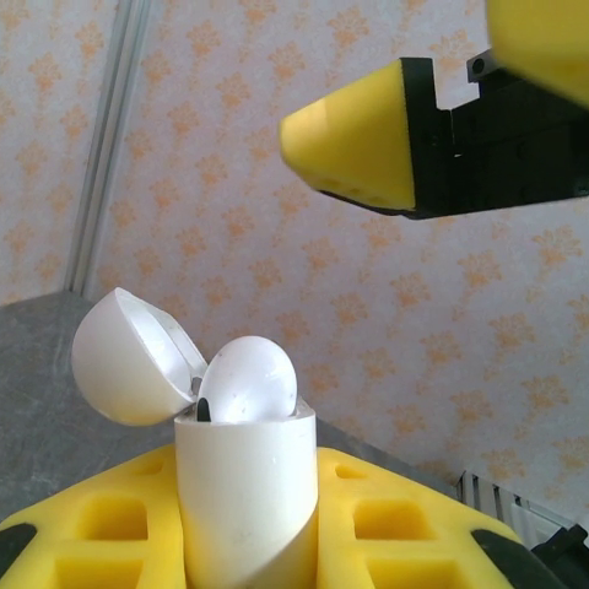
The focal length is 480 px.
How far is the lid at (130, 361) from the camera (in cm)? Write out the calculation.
Actual size ≈ 2.0 cm
Endpoints: (76, 331), (195, 397)
Size in pixels = √((195 − 76)² + (397 − 331)²) = 136 px
Distance = focal length × actual size ÷ size in pixels = 480 × 2.0 ÷ 136 = 7.1 cm
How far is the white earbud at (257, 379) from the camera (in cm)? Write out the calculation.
Actual size ≈ 1.4 cm
Endpoints: (203, 379), (296, 379)
Size in pixels = 296 − 203 = 93 px
Distance = focal length × actual size ÷ size in pixels = 480 × 1.4 ÷ 93 = 7.2 cm
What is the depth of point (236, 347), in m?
0.074
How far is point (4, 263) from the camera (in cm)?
75.0
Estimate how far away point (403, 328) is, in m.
0.700
